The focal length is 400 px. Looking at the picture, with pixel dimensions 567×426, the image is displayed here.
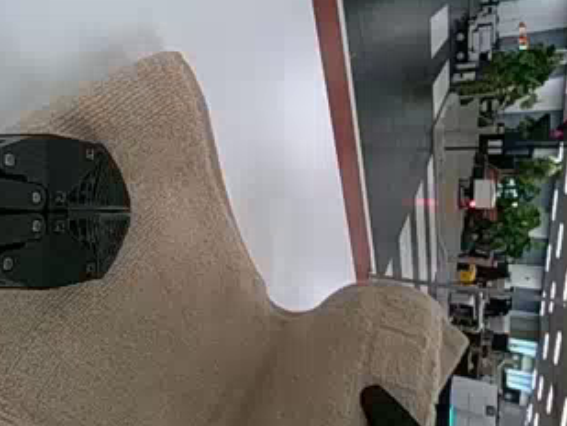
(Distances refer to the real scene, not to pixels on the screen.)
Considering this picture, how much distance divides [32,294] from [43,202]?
6.0 cm

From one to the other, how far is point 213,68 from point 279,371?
0.216 m

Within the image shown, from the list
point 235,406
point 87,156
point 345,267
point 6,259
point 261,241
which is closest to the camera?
point 6,259

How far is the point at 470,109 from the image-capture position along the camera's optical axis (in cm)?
726.0

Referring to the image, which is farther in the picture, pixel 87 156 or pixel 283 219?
pixel 283 219

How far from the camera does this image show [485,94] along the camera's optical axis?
23.791 feet

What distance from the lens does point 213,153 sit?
10.12 inches

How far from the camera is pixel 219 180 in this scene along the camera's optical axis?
26.5 cm

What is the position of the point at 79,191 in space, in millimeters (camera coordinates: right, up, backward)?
(-91, 9, -173)

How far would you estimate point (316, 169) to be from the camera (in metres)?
0.449

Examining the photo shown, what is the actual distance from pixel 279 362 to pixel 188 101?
0.597 feet

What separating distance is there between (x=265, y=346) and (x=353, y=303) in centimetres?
7.3

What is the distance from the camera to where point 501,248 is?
7.693m

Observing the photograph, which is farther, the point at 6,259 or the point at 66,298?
the point at 66,298

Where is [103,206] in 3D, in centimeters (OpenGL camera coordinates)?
(-8.7, 0.3, -18.8)

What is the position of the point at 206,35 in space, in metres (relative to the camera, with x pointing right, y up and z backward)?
(-0.054, 0.123, -0.272)

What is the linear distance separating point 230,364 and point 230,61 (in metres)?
0.220

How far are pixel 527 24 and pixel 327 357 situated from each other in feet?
27.184

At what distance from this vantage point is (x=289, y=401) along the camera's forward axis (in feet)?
0.820

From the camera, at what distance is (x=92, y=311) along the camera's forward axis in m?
0.209

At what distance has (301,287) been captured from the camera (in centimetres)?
43.9

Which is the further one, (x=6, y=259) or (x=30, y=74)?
(x=30, y=74)

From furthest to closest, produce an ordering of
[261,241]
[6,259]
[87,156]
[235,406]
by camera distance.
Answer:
1. [261,241]
2. [235,406]
3. [87,156]
4. [6,259]
